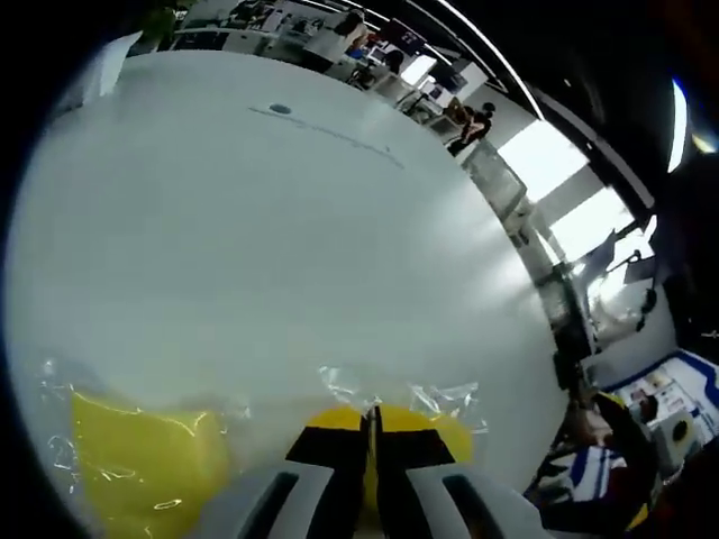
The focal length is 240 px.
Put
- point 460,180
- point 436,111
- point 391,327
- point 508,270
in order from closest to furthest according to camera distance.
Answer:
1. point 391,327
2. point 508,270
3. point 460,180
4. point 436,111

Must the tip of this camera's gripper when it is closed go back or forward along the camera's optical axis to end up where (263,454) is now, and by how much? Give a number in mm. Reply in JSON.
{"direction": "back", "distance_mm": 30}

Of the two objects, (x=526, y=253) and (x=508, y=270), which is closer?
(x=508, y=270)

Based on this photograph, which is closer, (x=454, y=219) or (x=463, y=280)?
(x=463, y=280)

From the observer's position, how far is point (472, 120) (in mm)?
1926

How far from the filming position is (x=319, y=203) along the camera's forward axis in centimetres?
20.8

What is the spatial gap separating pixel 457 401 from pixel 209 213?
0.26 metres

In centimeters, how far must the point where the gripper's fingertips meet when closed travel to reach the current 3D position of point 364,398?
2.8

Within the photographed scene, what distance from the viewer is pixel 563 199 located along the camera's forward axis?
319.5cm

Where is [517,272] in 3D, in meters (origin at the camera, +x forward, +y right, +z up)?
(0.506, 0.356, 0.052)

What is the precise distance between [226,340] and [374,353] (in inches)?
3.96

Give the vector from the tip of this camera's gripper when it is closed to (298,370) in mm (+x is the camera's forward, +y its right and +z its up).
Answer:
(6, -41, 6)

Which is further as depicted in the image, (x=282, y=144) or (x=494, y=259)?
(x=494, y=259)

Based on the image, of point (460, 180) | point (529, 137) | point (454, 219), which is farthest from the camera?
point (529, 137)

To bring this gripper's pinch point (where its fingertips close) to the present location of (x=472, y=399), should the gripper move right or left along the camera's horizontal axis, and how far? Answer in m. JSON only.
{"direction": "right", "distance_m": 0.101}

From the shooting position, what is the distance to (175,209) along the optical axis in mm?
120

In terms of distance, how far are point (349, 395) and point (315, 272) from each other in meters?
0.09

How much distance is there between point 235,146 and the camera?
7.07 inches

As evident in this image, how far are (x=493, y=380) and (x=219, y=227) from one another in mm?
308

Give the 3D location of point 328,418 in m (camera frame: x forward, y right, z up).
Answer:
(0.093, -0.019, -0.055)

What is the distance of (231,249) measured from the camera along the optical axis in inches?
5.44

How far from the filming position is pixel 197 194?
0.446 ft

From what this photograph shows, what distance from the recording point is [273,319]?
13.6 cm

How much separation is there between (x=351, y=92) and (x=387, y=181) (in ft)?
1.76

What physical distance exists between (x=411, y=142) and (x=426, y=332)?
0.55m

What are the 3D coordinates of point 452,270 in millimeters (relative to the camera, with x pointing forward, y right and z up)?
(294, 103, 30)

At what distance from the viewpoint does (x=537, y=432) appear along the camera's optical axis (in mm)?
256
